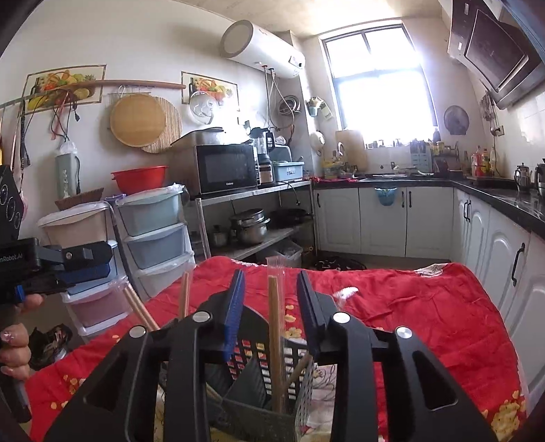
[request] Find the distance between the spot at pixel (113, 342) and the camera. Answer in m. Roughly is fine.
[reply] I'd say 0.29 m.
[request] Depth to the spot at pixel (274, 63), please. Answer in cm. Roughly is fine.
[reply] 160 cm.
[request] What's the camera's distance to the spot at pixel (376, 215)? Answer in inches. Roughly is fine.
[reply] 64 in or so.
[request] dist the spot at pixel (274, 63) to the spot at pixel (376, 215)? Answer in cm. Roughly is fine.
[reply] 167 cm
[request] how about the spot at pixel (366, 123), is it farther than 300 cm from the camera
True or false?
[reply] false
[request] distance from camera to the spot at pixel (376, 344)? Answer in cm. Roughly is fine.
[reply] Approximately 6 cm.
